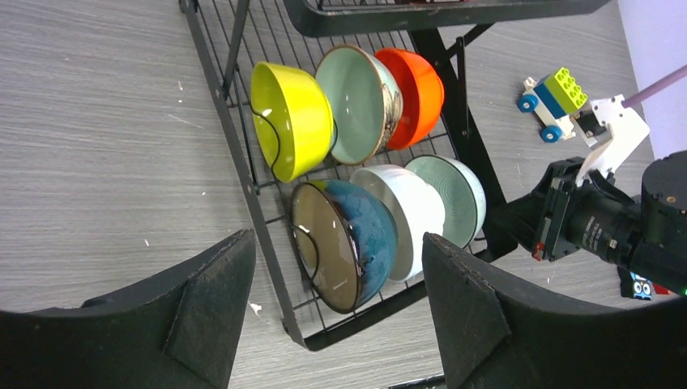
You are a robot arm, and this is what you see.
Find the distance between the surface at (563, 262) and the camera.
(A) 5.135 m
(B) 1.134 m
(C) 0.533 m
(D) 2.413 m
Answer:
(C) 0.533 m
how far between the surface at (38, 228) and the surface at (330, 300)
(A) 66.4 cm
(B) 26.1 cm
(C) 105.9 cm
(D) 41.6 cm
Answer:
(B) 26.1 cm
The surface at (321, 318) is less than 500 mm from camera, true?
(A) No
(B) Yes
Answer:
(B) Yes
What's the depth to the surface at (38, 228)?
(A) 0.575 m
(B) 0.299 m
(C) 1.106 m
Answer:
(B) 0.299 m
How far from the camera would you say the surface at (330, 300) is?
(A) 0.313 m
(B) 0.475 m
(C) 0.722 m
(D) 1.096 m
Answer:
(A) 0.313 m
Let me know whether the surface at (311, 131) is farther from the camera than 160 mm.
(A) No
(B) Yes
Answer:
(B) Yes
